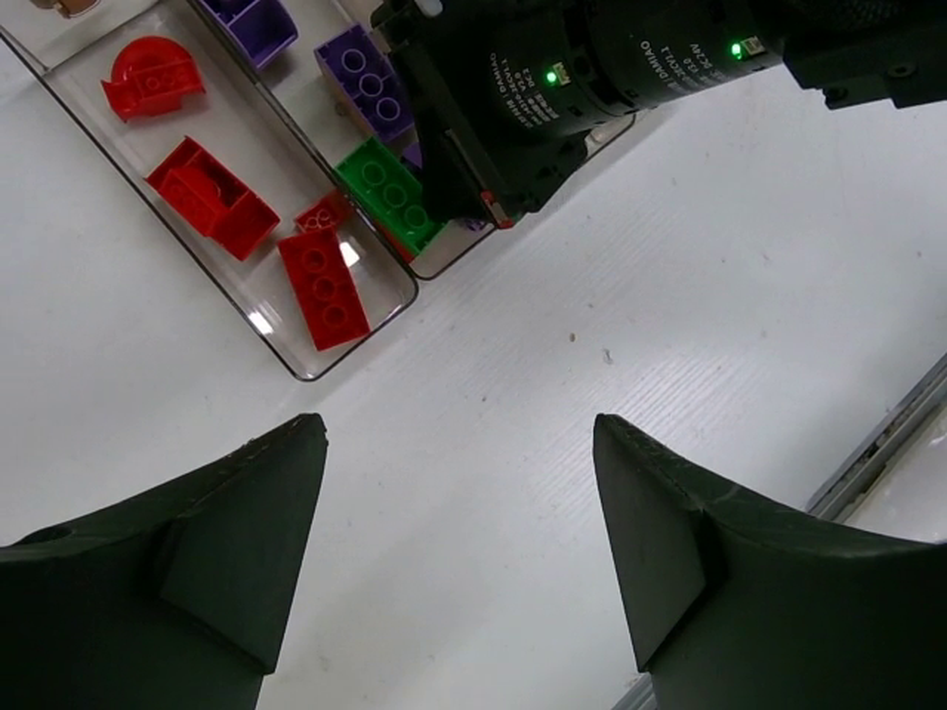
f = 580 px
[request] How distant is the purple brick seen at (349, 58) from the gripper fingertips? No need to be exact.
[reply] About 10 in
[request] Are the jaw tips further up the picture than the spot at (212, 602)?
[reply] Yes
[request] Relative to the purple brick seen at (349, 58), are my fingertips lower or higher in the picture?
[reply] Lower
